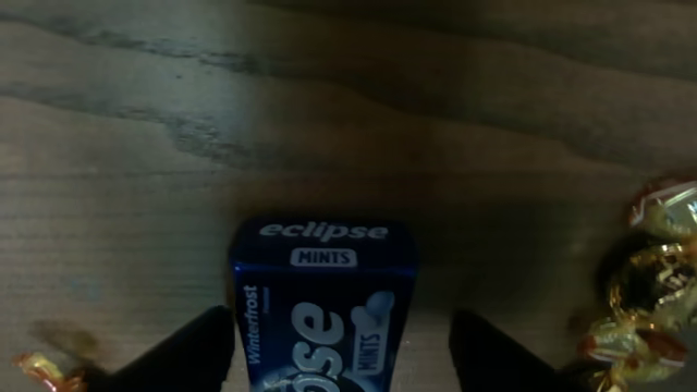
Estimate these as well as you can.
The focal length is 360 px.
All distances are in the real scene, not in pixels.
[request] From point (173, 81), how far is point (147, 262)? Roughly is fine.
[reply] 5 cm
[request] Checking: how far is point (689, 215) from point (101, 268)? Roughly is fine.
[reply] 15 cm
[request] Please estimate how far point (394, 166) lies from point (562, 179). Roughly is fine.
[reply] 4 cm
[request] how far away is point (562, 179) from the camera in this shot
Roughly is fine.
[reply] 9 cm
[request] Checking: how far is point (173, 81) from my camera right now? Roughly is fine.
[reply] 8 cm
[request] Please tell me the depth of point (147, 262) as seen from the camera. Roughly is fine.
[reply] 9 cm
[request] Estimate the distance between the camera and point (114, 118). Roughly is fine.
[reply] 8 cm
